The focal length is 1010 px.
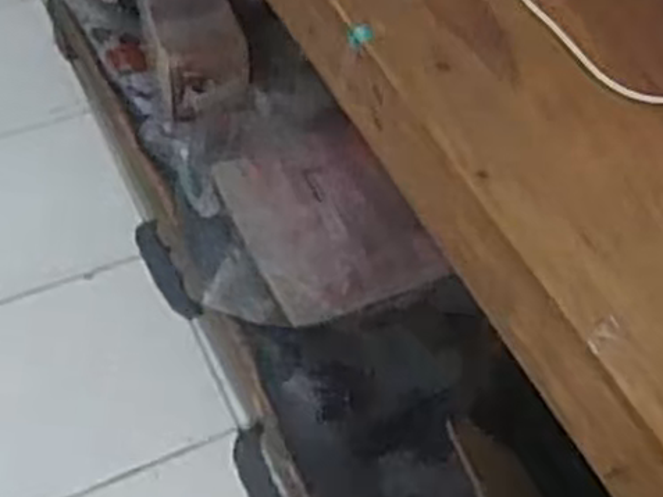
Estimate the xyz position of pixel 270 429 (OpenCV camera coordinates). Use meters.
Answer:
(-0.067, 0.207, 1.184)

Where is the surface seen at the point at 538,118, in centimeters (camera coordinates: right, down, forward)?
(11.5, -7.2, 54.3)

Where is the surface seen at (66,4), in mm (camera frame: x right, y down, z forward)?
(-381, -355, 1468)

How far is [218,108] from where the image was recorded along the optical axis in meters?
1.26

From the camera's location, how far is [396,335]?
3.868 ft

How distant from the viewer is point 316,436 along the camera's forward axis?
1173 millimetres

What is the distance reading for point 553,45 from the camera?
1.896 feet

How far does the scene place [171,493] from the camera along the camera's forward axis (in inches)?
49.75

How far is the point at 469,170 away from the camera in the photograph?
51.5cm

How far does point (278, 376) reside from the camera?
118.3 centimetres

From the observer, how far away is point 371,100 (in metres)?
0.58

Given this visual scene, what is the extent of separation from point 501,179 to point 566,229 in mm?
43

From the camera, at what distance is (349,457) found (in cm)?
116.8
